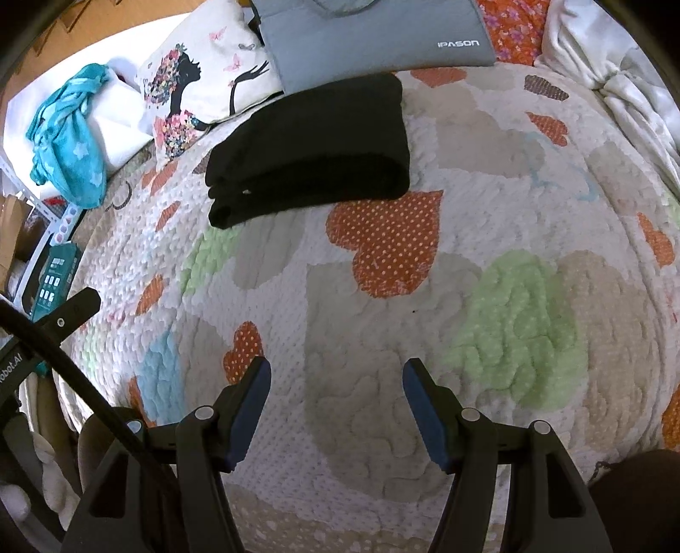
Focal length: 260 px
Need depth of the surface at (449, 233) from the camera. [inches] 6.2
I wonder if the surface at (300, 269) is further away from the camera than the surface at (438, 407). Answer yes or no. Yes
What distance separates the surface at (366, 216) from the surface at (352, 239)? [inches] 0.9
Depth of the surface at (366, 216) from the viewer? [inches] 7.3
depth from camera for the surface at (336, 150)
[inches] 6.6
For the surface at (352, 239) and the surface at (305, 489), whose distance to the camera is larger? surface at (352, 239)
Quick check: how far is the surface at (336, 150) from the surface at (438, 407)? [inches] 6.6
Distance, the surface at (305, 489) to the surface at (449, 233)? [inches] 7.1
